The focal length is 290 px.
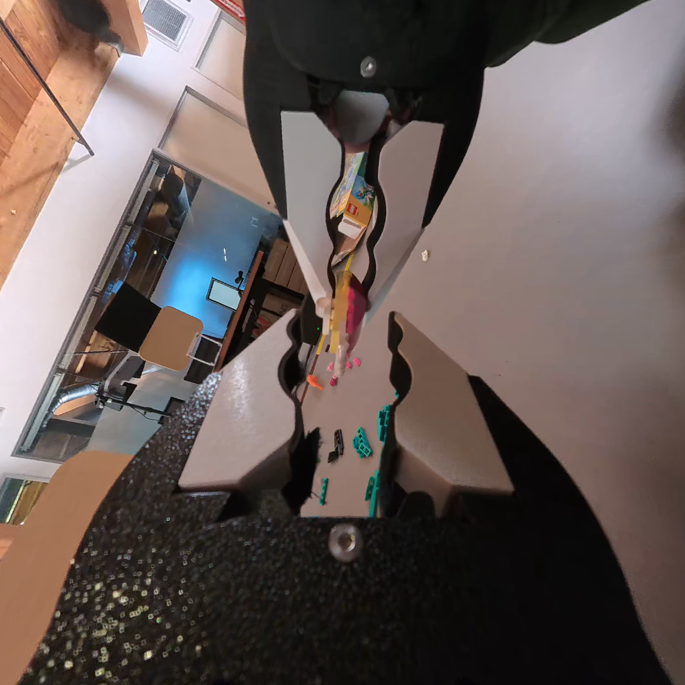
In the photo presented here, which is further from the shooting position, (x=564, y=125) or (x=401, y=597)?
(x=564, y=125)

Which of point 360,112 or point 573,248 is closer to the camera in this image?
point 360,112

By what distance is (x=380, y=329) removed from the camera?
0.40m

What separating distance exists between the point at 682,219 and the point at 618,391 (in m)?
0.09

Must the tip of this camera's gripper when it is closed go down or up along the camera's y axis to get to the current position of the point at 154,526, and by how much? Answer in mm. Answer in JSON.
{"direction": "down", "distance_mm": 50}

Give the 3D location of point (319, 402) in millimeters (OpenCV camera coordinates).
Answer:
(-42, 109, 516)

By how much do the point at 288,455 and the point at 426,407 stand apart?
0.04 meters

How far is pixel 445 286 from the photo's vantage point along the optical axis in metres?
0.30

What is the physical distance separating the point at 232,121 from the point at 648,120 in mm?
4970

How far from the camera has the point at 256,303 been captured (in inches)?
71.33

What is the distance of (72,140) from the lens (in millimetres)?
3124

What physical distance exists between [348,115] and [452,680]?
175mm

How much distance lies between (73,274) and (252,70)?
4301mm

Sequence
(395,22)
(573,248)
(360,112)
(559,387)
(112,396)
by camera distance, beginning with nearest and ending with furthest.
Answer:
(395,22) < (360,112) < (559,387) < (573,248) < (112,396)

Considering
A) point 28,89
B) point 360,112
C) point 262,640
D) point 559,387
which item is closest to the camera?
point 262,640

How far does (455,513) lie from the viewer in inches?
2.46

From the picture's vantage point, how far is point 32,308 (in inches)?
119.45

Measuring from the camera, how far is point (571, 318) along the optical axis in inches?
6.99

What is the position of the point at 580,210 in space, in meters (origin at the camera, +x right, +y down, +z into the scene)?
(0.163, -0.091, 0.197)

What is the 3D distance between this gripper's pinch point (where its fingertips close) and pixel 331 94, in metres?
0.09

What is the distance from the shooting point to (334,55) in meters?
0.10

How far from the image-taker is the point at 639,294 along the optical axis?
15.1cm

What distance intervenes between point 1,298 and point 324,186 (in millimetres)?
4490

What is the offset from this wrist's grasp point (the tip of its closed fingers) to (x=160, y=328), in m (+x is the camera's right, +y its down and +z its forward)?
(-0.997, -0.062, 1.421)

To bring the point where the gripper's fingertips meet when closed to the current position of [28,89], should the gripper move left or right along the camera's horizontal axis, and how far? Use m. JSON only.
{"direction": "left", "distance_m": 3.148}

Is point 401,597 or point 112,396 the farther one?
point 112,396

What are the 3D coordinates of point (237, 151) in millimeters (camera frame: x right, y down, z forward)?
(-1434, -2603, 3909)
